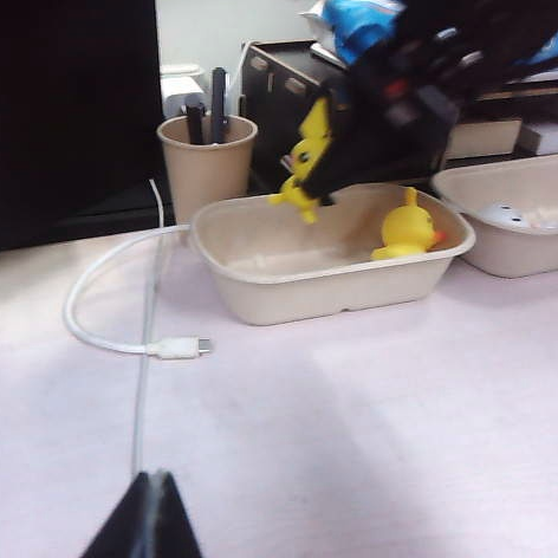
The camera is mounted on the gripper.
### How far is the beige pen cup displaced sideways from the gripper fingers? Measure in millimeters.
right by 4

### The yellow duck-like doll near column 408, row 233 sits on which side of the fingers, left or right?
right

### Along the approach direction, how far must the gripper still advance to reach the yellow duck-like doll near column 408, row 233? Measure in millimeters. Just the number.
275

### Along the line the hand is pointing, how far ahead of the fingertips does the beige pen cup lie? Measure in millimeters. Just the number.
314

